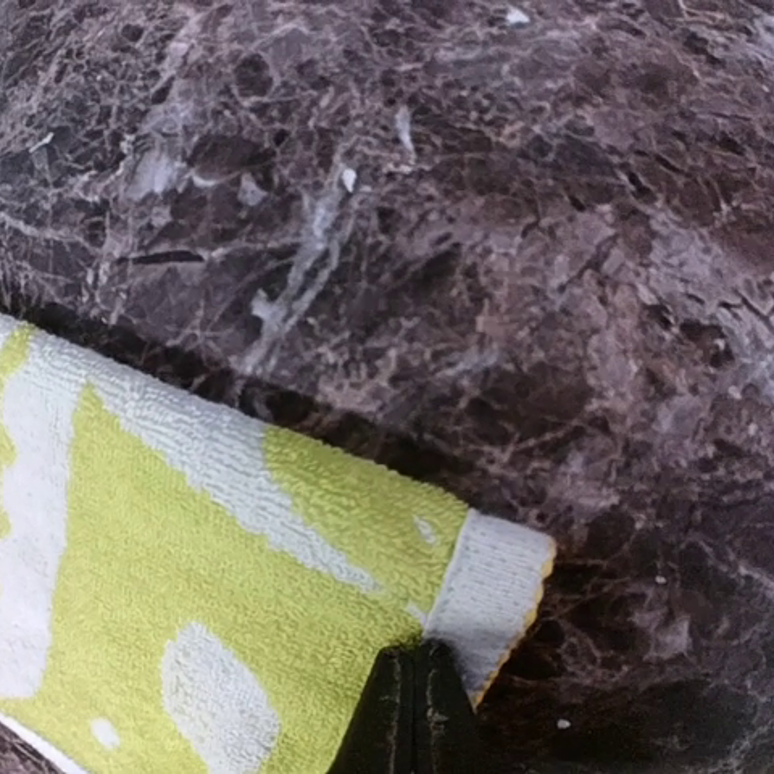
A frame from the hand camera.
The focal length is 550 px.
<question>What would it take, sideways and vertically, for the arm to point at the towel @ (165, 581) in millimeters? Leave out the unit. Use signs: + is right and down.</question>
<answer>-49, -10</answer>
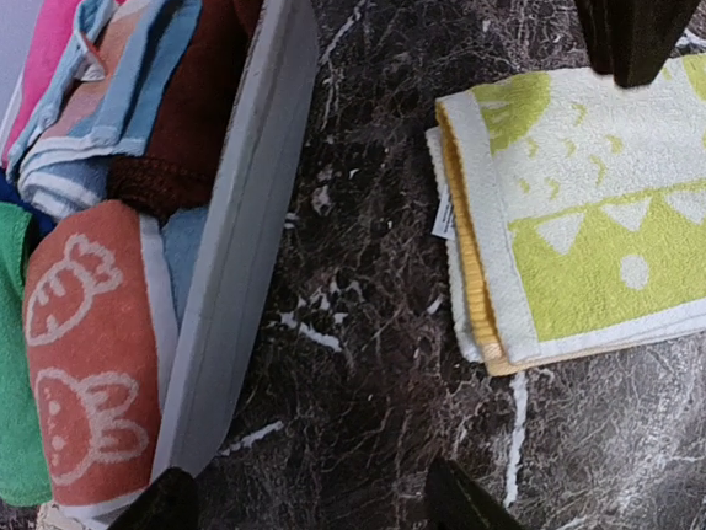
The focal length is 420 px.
<question>What would it take, sideways and vertically, for the arm to point at the printed towel @ (108, 114) in millimeters? Leave out the unit. Count right and down as positive.</question>
<answer>-89, -80</answer>
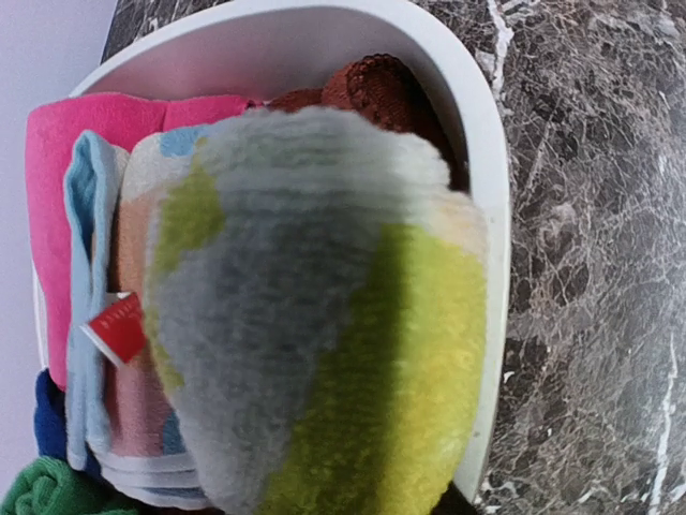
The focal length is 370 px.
<question>What would it take, sideways and vertically, for the arm to point at the towel @ (315, 295) in millimeters? Leave out the unit. Count right and down as positive.</question>
<answer>-5, -58</answer>
